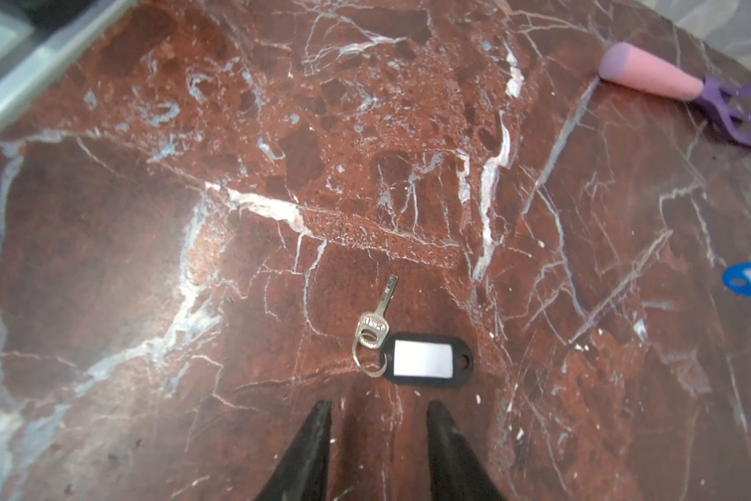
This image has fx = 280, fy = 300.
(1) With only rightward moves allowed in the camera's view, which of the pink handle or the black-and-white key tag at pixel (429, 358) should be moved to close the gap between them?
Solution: The black-and-white key tag
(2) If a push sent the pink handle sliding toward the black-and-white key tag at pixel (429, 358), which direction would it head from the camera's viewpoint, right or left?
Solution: Left
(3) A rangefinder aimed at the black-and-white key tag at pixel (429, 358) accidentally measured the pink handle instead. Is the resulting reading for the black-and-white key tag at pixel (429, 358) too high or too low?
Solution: Too high
